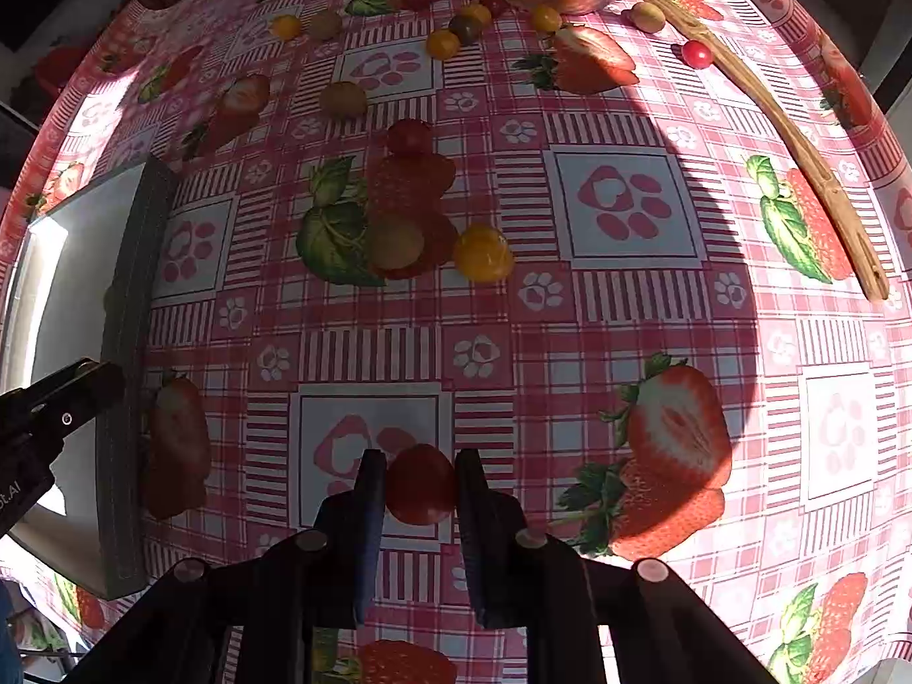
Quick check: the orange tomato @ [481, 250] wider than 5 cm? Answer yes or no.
No.
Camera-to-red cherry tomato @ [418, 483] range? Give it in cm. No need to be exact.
The camera is 11 cm from the red cherry tomato @ [418, 483].
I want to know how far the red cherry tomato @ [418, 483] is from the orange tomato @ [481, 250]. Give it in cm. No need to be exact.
They're about 10 cm apart.
